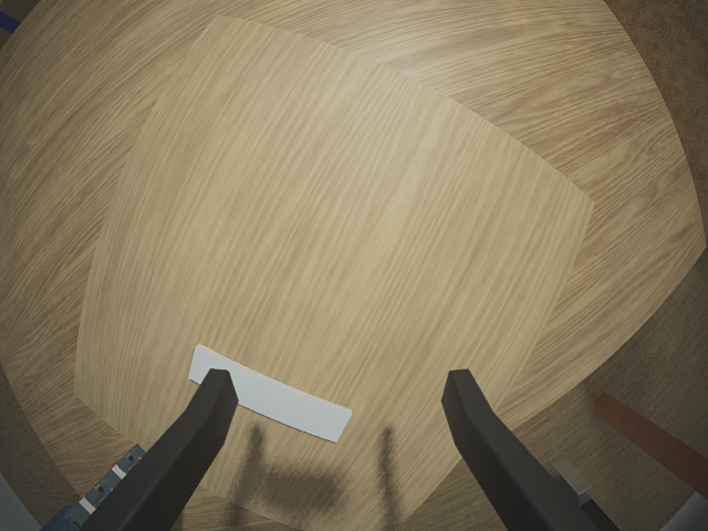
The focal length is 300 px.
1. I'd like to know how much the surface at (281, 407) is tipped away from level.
0 deg
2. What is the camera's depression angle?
85 deg
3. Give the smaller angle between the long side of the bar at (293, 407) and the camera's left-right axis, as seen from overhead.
23 deg
